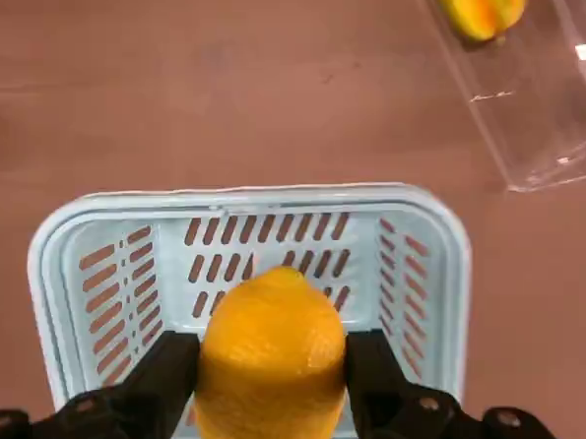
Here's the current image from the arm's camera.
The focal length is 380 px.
[request] Okay, how far behind the lemon @ (x=272, y=364) does the basket @ (x=246, y=193) sit? Round it.
[reply] 15 centimeters
[request] how far the lemon @ (x=272, y=364) from the basket @ (x=246, y=193)
Round it.
[reply] 16 centimeters
[request] Distance between the spot at (x=561, y=327) and the spot at (x=172, y=78) please
Round it.
[reply] 56 centimeters
[request] If I'm looking through this camera, how far away is the spot at (x=247, y=67)? Round it.
[reply] 42 centimeters
